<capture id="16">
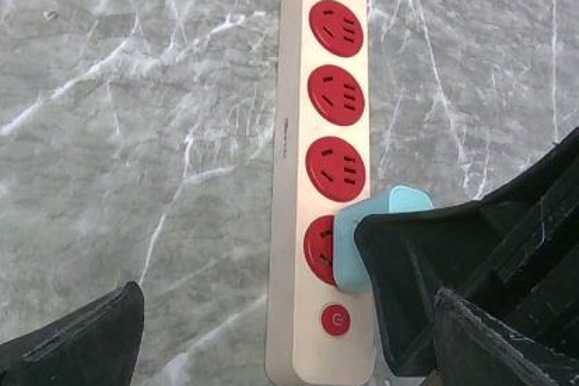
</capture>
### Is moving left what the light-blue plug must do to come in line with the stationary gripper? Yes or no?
Yes

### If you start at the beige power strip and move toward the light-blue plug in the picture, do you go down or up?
Up

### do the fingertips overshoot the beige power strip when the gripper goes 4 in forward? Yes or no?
Yes

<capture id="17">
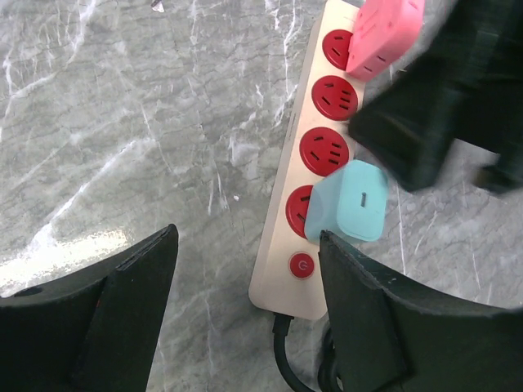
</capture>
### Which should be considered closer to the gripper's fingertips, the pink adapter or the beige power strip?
The beige power strip

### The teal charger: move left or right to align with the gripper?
Left

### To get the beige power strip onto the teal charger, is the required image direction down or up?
Up

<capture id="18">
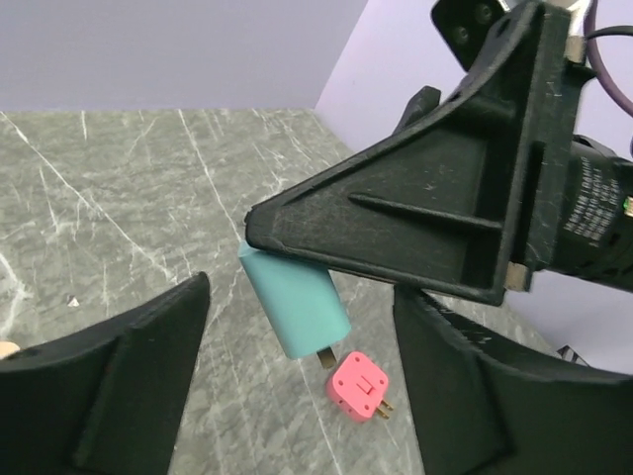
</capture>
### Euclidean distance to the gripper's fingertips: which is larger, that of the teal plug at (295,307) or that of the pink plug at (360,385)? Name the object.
The pink plug

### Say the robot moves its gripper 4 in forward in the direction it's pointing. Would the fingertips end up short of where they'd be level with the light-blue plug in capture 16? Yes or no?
No

